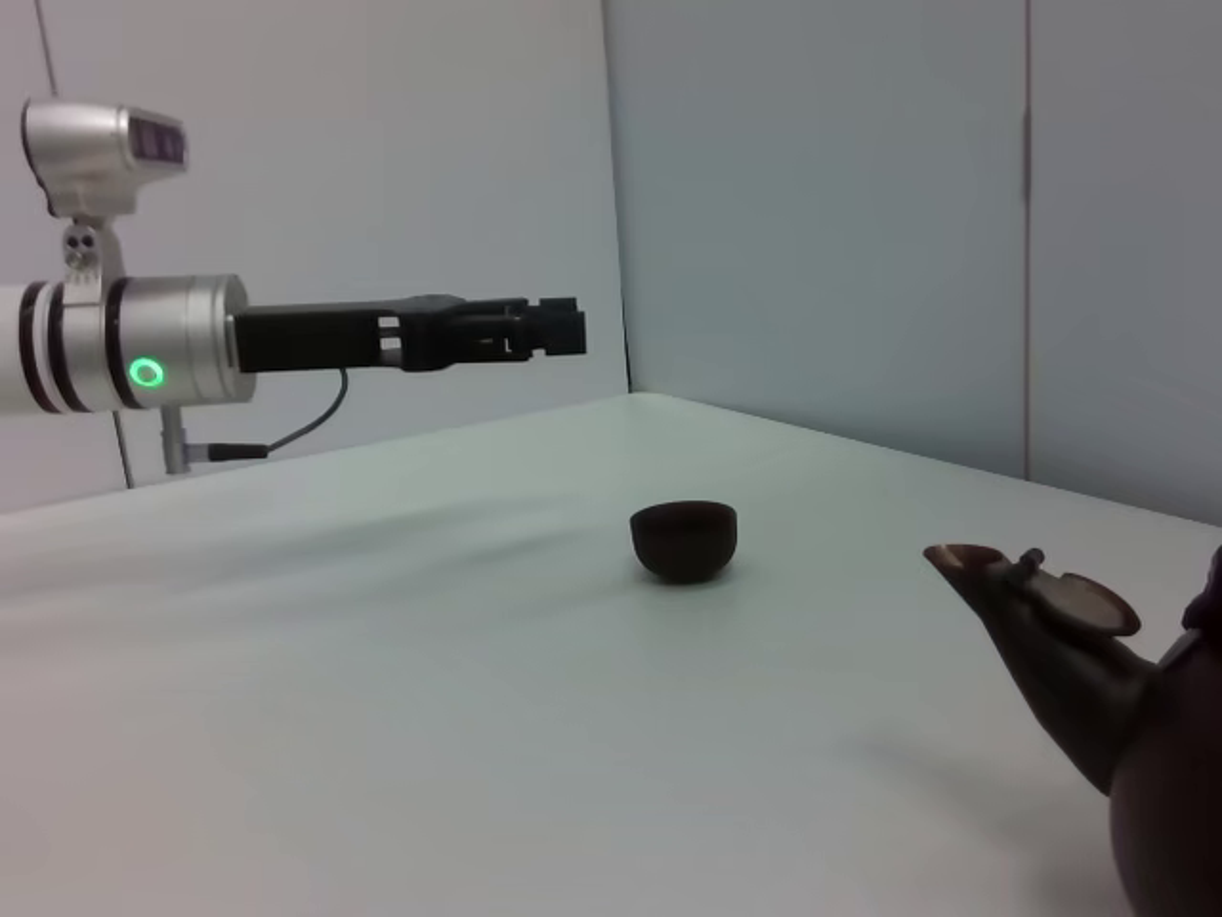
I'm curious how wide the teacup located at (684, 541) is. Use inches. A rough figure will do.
2

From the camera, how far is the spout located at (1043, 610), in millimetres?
275

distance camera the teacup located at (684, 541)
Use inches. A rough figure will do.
21

